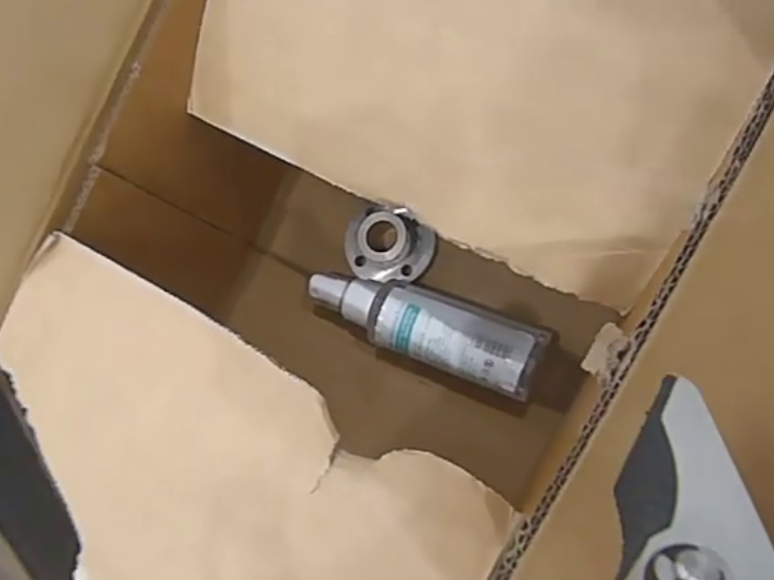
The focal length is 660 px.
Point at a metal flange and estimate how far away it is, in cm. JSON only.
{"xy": [382, 240], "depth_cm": 40.4}
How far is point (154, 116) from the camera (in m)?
0.311
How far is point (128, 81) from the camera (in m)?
0.292
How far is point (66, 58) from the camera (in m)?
0.279
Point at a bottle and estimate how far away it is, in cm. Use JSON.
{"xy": [434, 338], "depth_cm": 35.6}
